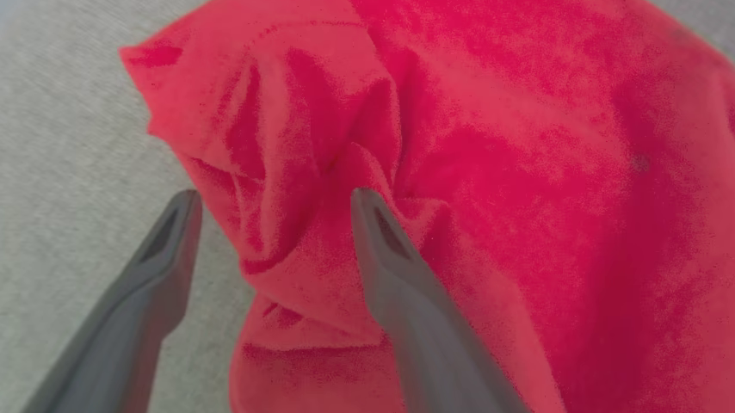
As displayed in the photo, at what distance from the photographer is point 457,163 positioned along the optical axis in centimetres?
13.9

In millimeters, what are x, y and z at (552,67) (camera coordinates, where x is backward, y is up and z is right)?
(-150, 47, 62)

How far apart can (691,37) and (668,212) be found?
57mm

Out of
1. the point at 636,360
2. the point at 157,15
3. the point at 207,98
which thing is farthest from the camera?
the point at 157,15

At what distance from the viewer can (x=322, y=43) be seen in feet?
0.390

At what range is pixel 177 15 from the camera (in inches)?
6.04

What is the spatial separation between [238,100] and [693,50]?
0.457ft

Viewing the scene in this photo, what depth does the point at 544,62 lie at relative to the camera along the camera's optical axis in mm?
150

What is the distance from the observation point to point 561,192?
0.144m

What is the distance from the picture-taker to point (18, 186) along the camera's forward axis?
145mm

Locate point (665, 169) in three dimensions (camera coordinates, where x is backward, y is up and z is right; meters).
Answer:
(-0.140, 0.011, 0.089)

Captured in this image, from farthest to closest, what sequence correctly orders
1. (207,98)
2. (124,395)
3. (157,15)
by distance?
1. (157,15)
2. (207,98)
3. (124,395)

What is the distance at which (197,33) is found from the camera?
0.382 ft

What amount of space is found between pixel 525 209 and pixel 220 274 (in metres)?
0.102

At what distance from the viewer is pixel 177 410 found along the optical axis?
13.7 cm

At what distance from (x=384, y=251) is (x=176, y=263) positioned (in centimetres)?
4.2

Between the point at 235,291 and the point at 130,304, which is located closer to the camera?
the point at 130,304

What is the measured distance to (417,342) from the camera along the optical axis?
75 millimetres

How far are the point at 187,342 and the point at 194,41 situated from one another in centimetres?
9.9

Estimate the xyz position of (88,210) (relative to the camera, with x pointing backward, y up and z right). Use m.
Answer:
(-0.143, -0.002, -0.104)

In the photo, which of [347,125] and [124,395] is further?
[347,125]

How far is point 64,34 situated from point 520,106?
0.181 m
